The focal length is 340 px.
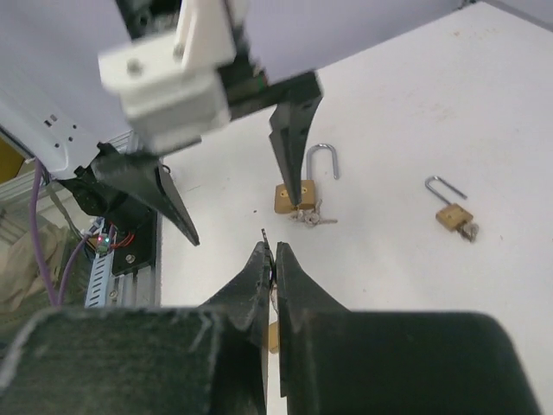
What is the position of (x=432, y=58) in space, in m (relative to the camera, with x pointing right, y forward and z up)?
(0.276, 0.595, 0.270)

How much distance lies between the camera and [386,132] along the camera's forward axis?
0.515 m

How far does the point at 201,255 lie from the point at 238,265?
63 mm

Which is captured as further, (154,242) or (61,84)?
(61,84)

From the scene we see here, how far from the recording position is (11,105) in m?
0.374

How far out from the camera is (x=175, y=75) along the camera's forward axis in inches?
5.15

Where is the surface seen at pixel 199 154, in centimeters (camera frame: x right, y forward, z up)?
(-14.8, 63.4, 10.4)

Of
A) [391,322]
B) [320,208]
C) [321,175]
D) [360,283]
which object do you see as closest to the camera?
[391,322]

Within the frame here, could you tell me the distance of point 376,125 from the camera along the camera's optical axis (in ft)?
1.745

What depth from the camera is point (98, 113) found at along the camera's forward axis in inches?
29.10

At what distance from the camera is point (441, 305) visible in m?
0.336

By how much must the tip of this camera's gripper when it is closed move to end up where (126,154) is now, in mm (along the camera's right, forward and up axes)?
(-86, 44, 50)

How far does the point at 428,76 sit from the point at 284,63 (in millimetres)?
320

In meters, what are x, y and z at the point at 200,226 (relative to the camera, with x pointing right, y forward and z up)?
(-0.117, 0.513, -0.025)

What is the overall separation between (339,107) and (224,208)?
27.0 centimetres

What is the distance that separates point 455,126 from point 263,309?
0.497 metres

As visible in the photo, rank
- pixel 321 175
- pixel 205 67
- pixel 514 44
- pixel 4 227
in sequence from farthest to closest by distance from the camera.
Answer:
pixel 4 227
pixel 514 44
pixel 321 175
pixel 205 67

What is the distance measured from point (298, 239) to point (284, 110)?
0.815ft

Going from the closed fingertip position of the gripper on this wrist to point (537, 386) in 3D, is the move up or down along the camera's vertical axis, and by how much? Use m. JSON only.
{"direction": "down", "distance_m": 0.128}

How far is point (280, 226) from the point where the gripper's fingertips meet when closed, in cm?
31.6

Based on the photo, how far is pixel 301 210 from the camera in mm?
461

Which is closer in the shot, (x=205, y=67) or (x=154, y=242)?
(x=205, y=67)

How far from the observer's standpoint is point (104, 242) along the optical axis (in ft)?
1.861

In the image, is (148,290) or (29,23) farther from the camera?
(29,23)

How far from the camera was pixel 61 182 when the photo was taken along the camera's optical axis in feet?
1.469

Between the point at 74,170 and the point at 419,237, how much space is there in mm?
439

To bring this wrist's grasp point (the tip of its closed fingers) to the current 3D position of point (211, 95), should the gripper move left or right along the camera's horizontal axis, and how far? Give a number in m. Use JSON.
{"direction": "left", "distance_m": 0.026}
